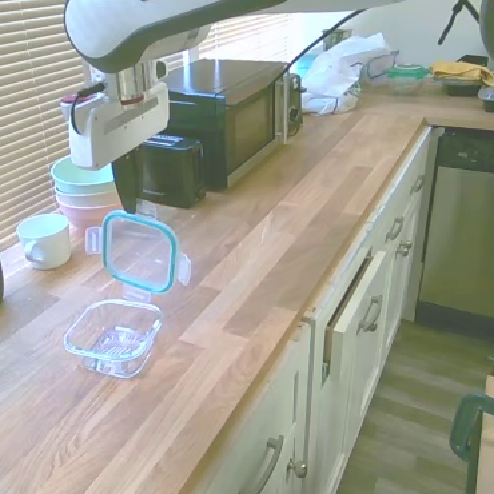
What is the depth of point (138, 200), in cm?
76.7
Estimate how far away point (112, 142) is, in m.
0.669
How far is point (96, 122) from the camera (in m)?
0.631
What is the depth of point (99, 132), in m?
0.640
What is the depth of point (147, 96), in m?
0.724
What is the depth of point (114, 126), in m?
0.670
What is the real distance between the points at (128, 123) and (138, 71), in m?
0.073
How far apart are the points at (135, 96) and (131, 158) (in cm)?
8.9
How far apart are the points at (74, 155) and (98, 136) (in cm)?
3.9
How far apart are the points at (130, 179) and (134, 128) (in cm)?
7.2
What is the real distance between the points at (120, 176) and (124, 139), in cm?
6.4
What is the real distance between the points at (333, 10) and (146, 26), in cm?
16.9
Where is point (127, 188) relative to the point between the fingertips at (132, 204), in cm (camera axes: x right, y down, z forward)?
-0.4, -2.2, -2.8
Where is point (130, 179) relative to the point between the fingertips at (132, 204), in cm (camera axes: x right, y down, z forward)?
0.1, -3.4, -3.9
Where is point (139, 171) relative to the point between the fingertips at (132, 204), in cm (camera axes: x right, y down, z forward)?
1.2, -4.7, -2.0
